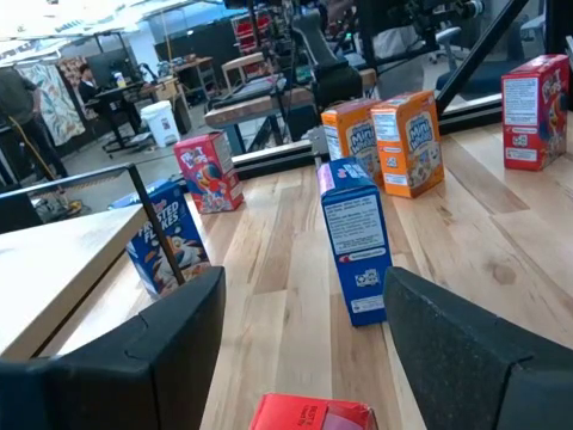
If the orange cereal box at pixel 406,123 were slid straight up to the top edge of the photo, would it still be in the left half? no
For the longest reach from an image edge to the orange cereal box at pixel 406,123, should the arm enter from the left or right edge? left
